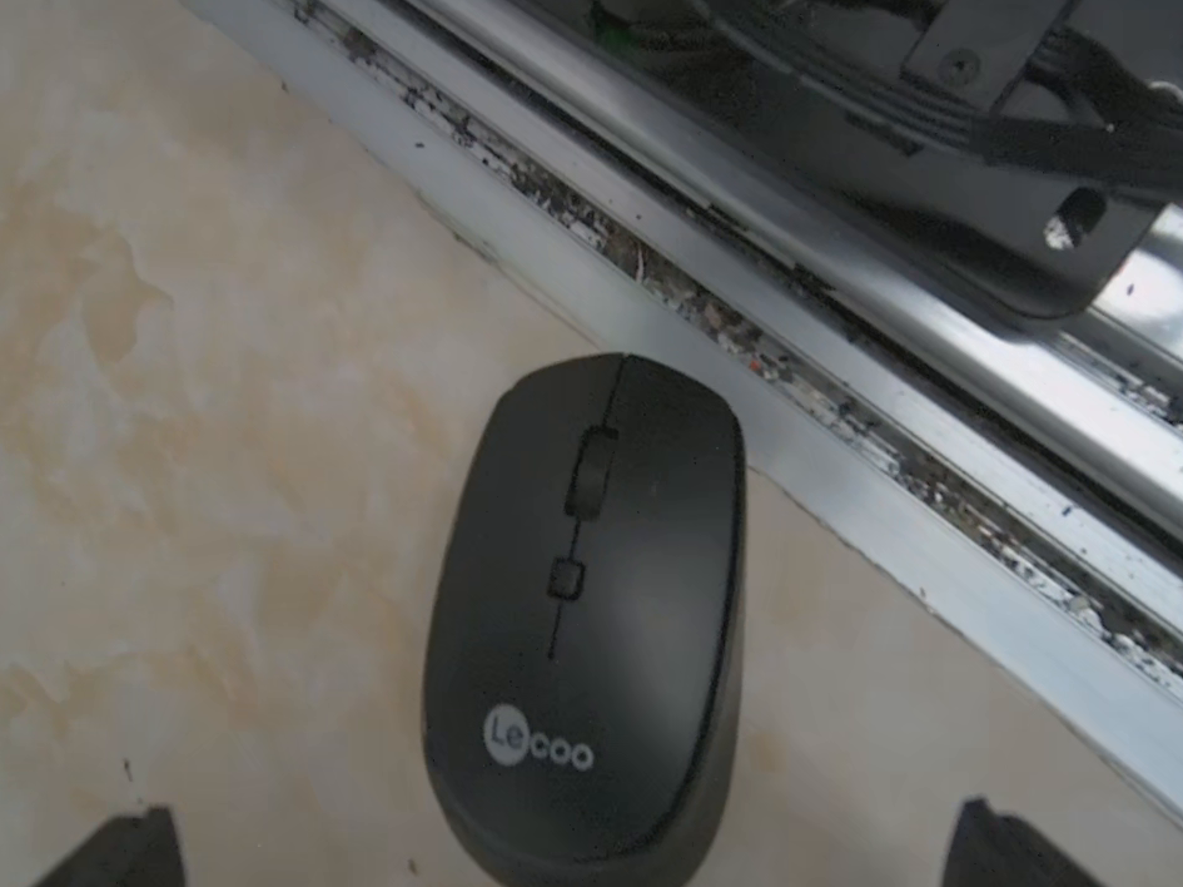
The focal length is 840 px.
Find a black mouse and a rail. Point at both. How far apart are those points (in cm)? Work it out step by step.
Black mouse: pixel (590, 635), depth: about 14.3 cm
Rail: pixel (998, 401), depth: about 15.3 cm
Gap across the image: about 8.3 cm
Depth gap = 15.3 - 14.3 = 1.0 cm
Total distance = sqrt(gap across the image^2 + depth gap^2) = sqrt(8.3^2 + 1.0^2) = 8.4 cm
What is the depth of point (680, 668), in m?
0.138
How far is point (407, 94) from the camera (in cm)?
21.4
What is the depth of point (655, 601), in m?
0.142
